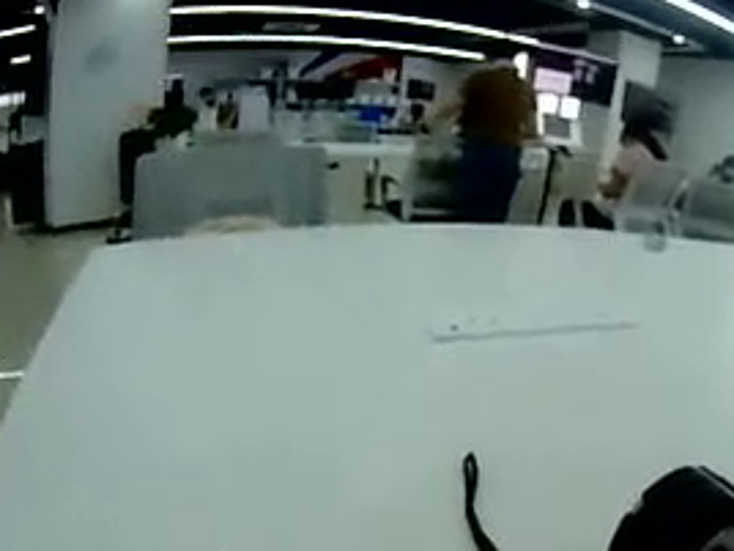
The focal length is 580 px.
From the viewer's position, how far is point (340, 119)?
588.4cm

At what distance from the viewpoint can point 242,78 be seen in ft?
20.712

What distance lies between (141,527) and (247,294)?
0.459 m

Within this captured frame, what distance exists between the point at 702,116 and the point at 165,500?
7.382m

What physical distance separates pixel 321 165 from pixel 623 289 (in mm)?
733

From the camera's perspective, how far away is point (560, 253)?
1103 millimetres

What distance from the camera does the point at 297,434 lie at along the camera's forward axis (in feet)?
1.444

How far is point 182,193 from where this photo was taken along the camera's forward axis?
1.239m

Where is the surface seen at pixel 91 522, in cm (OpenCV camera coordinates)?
(-19.2, 14.6, 33.3)

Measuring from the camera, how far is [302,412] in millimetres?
476

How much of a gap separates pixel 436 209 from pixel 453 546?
3351 millimetres

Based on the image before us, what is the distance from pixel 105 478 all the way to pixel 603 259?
3.256ft

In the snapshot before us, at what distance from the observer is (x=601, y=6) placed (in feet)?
18.806

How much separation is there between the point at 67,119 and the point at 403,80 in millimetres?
3611

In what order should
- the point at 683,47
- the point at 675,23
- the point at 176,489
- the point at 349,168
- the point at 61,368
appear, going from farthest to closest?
1. the point at 683,47
2. the point at 675,23
3. the point at 349,168
4. the point at 61,368
5. the point at 176,489

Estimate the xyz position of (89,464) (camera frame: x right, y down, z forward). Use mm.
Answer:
(-221, 127, 397)

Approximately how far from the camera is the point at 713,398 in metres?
0.514

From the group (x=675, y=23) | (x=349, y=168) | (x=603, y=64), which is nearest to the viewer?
(x=349, y=168)

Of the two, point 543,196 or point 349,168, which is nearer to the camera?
point 349,168

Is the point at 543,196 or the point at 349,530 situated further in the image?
the point at 543,196

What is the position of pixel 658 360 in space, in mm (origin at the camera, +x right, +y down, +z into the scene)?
(334, 91, 606)

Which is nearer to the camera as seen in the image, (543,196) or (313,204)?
(313,204)

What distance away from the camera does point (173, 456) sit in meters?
0.410
